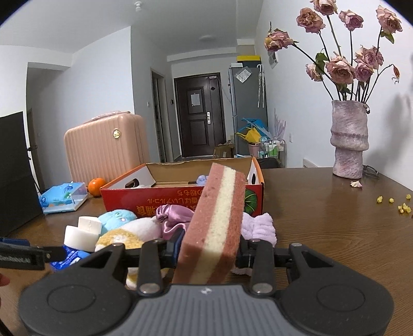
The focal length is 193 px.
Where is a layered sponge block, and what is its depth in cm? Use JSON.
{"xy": [216, 222], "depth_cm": 10.6}
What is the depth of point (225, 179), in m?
0.144
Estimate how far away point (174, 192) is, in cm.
33.4
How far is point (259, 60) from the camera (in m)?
2.591
